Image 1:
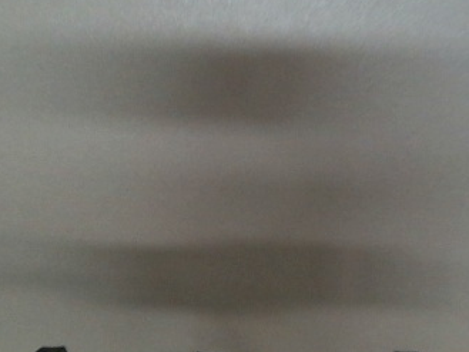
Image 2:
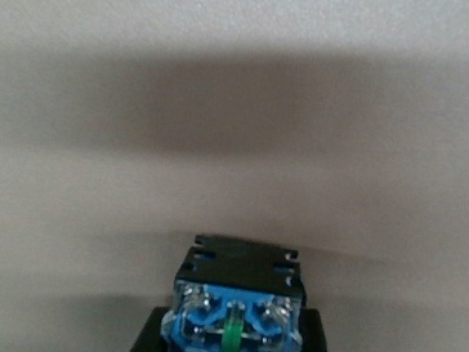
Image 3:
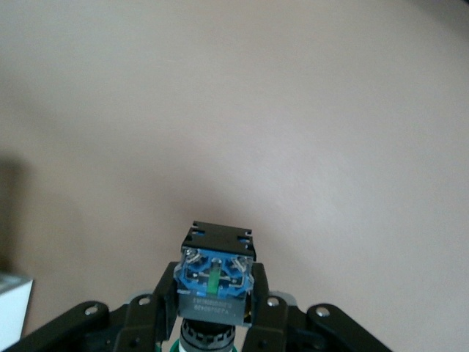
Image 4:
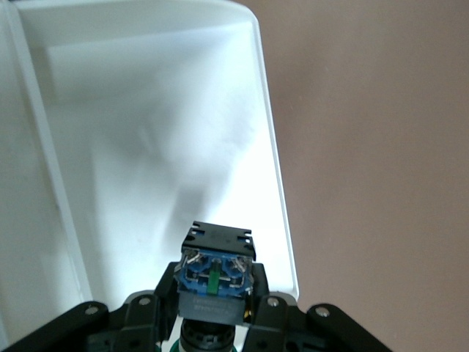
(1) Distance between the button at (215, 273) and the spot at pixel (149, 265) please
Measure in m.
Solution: 0.152 m
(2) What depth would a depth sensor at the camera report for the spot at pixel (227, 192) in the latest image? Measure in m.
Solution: 0.265 m
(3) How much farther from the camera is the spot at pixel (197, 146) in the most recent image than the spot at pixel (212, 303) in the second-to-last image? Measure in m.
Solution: 0.126 m
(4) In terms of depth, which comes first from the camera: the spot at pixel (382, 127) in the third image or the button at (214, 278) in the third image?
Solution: the button at (214, 278) in the third image
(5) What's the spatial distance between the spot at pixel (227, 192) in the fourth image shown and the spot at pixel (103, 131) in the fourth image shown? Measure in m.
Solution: 0.120 m
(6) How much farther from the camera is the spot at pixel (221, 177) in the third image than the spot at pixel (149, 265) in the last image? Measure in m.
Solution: 0.088 m
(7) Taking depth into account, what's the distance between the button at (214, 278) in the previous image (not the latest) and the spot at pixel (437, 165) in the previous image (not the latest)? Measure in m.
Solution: 0.318 m
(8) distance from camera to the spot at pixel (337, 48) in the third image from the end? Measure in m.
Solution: 0.135 m
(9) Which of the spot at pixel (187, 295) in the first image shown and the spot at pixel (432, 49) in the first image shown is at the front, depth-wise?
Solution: the spot at pixel (432, 49) in the first image shown
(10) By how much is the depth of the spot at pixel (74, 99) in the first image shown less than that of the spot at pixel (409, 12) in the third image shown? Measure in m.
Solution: 0.104 m
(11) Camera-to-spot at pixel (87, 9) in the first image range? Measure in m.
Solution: 0.219 m
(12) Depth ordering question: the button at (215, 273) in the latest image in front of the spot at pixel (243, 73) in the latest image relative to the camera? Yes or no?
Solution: yes
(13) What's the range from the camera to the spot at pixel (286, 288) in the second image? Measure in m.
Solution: 0.132 m
